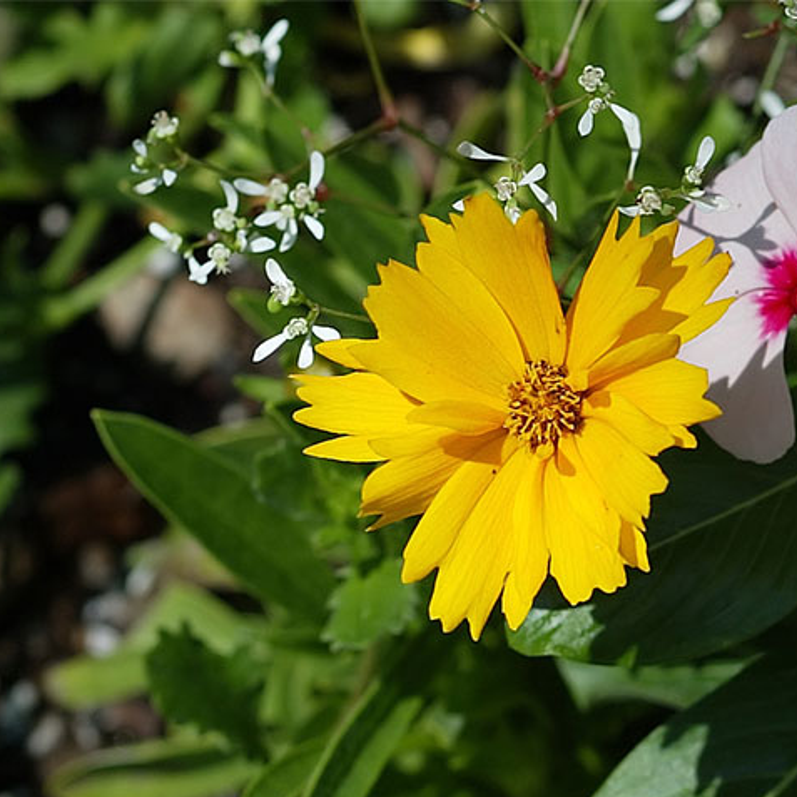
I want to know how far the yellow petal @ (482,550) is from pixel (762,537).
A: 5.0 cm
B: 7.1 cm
A
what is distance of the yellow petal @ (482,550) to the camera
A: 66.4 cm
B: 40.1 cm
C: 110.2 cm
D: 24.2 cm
D
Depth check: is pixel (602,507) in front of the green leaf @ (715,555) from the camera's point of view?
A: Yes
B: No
A
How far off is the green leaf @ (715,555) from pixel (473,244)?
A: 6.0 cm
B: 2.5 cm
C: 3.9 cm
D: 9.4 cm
A
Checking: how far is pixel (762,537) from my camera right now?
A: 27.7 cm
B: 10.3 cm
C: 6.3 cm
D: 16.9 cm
A
